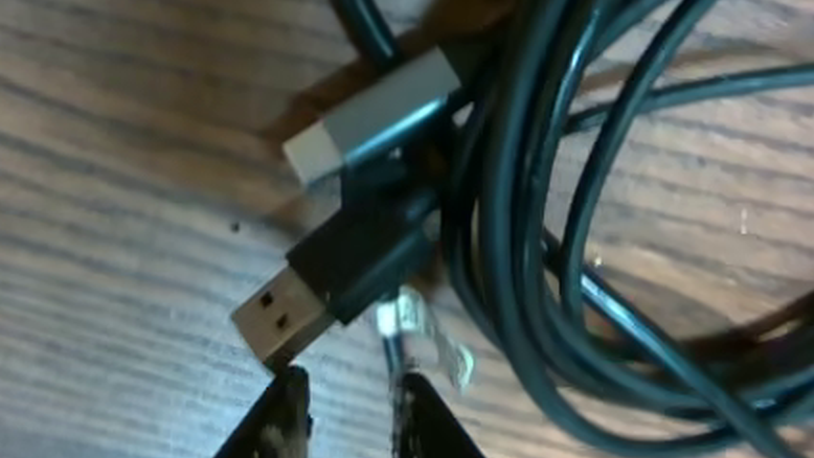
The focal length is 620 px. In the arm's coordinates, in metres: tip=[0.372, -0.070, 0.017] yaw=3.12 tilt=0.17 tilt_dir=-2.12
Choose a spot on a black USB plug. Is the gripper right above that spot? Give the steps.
Black USB plug: at (286, 313)
Where the gripper would land: (343, 316)
Offset right in the image ≈ -0.010 m
Offset up in the image ≈ 0.011 m
Image right, in the arm's axes = (cos(yaw), sin(yaw)) = (cos(3.12), sin(3.12)) = (-1.000, 0.022)
Image up, in the arm's axes = (-sin(yaw), cos(yaw)) = (-0.022, -1.000)
Move = offset right * image right + offset up * image up = -0.010 * (-1.000, 0.022) + 0.011 * (-0.022, -1.000) = (0.010, -0.011) m
New position = tip + move = (0.372, -0.070) + (0.010, -0.011) = (0.382, -0.081) m
Distance to move = sqrt(0.010^2 + (-0.011)^2) = 0.015 m
Lined up (within 0.02 m)? 0.015 < 0.02, so yes
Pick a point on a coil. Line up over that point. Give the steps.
Coil: at (665, 123)
Where the gripper would land: (343, 316)
Offset right in the image ≈ 0.058 m
Offset up in the image ≈ 0.038 m
Image right, in the arm's axes = (cos(yaw), sin(yaw)) = (cos(3.12), sin(3.12)) = (-1.000, 0.022)
Image up, in the arm's axes = (-sin(yaw), cos(yaw)) = (-0.022, -1.000)
Move = offset right * image right + offset up * image up = 0.058 * (-1.000, 0.022) + 0.038 * (-0.022, -1.000) = (-0.059, -0.037) m
New position = tip + move = (0.372, -0.070) + (-0.059, -0.037) = (0.313, -0.107) m
Distance to move = sqrt((-0.059)^2 + (-0.037)^2) = 0.070 m
Lined up already (within 0.02 m)? 0.070 >= 0.02, so no
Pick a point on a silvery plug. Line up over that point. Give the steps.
Silvery plug: at (368, 123)
Where the gripper would land: (343, 316)
Offset right in the image ≈ 0.003 m
Offset up in the image ≈ 0.041 m
Image right, in the arm's axes = (cos(yaw), sin(yaw)) = (cos(3.12), sin(3.12)) = (-1.000, 0.022)
Image up, in the arm's axes = (-sin(yaw), cos(yaw)) = (-0.022, -1.000)
Move = offset right * image right + offset up * image up = 0.003 * (-1.000, 0.022) + 0.041 * (-0.022, -1.000) = (-0.004, -0.041) m
New position = tip + move = (0.372, -0.070) + (-0.004, -0.041) = (0.368, -0.111) m
Distance to move = sqrt((-0.004)^2 + (-0.041)^2) = 0.041 m
Lined up already (within 0.02 m)? 0.041 >= 0.02, so no
